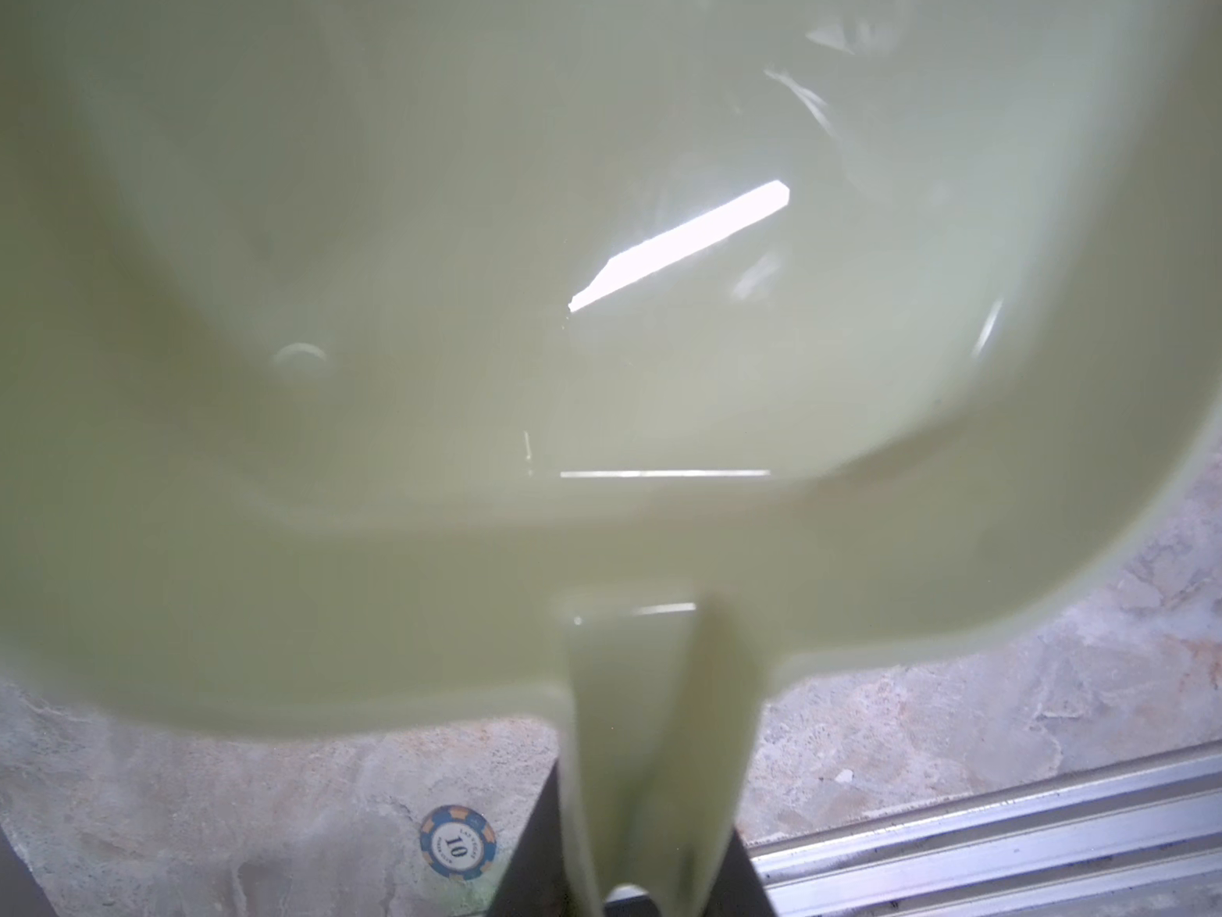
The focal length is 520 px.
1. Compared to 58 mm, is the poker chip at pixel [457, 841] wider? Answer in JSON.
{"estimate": false}
